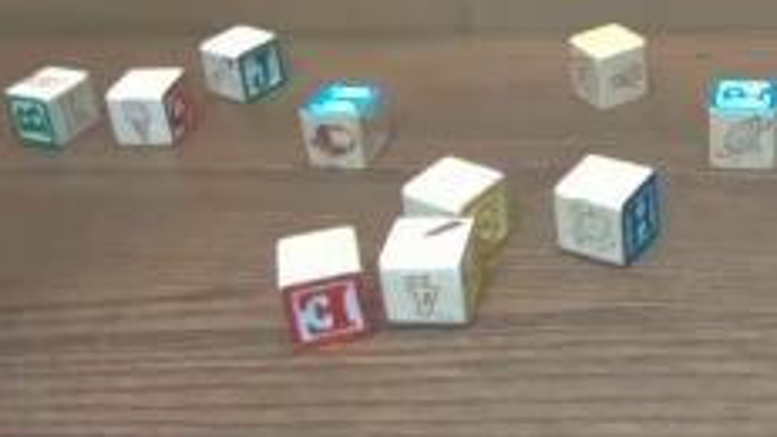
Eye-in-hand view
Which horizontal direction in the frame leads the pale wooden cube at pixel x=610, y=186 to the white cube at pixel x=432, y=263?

left

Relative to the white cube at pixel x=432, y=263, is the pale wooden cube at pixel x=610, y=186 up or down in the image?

up

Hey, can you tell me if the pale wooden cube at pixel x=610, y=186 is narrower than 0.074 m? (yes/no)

yes

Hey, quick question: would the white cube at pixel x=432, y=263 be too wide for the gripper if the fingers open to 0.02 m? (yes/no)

yes

